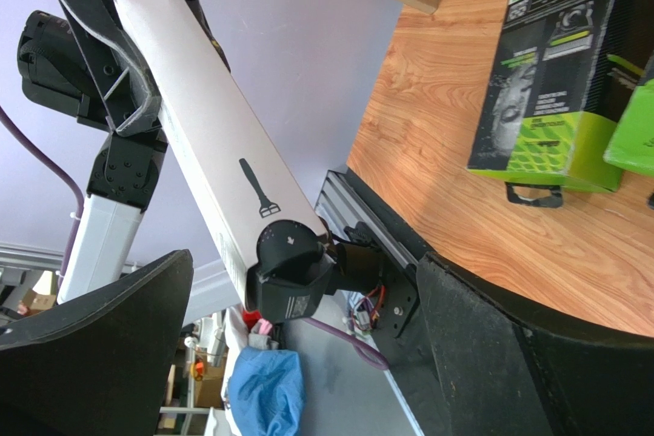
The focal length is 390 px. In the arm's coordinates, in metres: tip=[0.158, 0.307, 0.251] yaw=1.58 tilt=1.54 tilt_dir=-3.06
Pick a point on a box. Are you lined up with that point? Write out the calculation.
Box: at (576, 46)
Spot straight below the gripper: (301, 261)
Offset right in the image ~ 0.054 m
Offset up in the image ~ 0.178 m
Image right, in the arm's axes = (cos(yaw), sin(yaw)) = (cos(1.58), sin(1.58)) = (-0.009, 1.000)
Image up, in the arm's axes = (-sin(yaw), cos(yaw)) = (-1.000, -0.009)
Move = offset right * image right + offset up * image up = 0.054 * (-0.009, 1.000) + 0.178 * (-1.000, -0.009) = (-0.178, 0.052) m
Goal = tip + move = (0.158, 0.307) + (-0.178, 0.052) = (-0.020, 0.359) m
Distance to move = sqrt((-0.178)**2 + 0.052**2) = 0.185 m
Lined up (within 0.02 m)? 0.185 >= 0.02, so no
